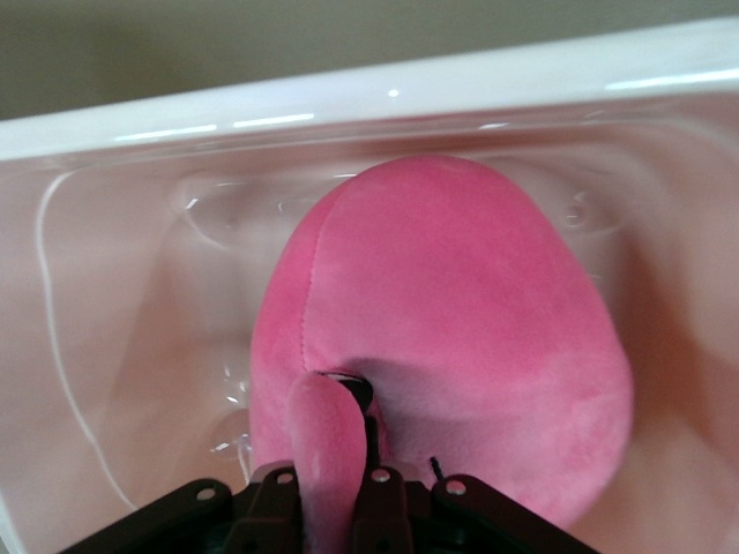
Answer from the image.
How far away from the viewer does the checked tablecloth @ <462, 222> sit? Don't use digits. Not in the image
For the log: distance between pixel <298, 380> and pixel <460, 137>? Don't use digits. Sixteen centimetres
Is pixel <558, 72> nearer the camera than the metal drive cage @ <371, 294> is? Not in the image
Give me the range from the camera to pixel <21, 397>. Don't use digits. Twenty-two centimetres
